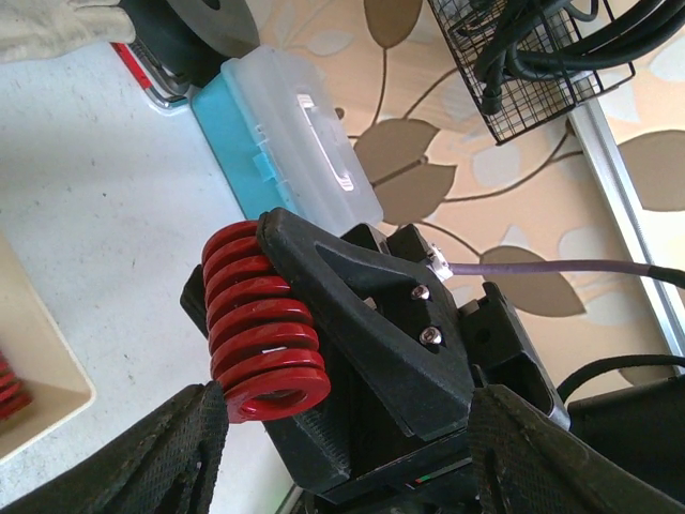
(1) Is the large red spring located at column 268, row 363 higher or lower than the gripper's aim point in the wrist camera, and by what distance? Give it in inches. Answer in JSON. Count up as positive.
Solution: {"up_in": 0.2}
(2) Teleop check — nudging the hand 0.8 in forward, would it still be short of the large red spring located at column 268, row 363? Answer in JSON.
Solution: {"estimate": false}
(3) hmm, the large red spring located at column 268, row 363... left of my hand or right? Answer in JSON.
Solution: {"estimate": "left"}
